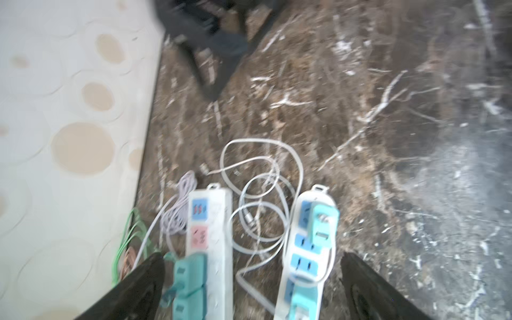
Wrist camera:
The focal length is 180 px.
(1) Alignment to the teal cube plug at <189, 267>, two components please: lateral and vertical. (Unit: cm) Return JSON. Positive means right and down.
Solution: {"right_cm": -9.0, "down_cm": 14.9}
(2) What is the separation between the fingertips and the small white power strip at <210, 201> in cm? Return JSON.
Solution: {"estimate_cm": 22.4}
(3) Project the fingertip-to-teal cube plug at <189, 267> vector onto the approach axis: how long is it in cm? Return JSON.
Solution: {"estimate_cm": 9.6}
